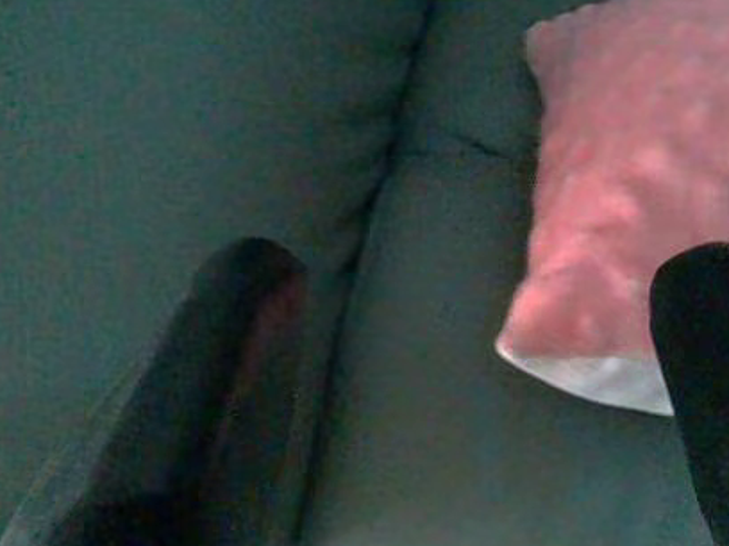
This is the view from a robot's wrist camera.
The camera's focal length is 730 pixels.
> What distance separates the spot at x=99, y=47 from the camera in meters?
0.267 meters
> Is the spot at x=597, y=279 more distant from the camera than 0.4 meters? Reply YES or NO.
NO
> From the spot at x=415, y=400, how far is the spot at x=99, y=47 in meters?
0.173 meters
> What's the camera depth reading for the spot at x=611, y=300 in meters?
0.186 meters
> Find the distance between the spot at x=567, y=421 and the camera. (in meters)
0.253 meters
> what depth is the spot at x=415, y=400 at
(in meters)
0.275 meters
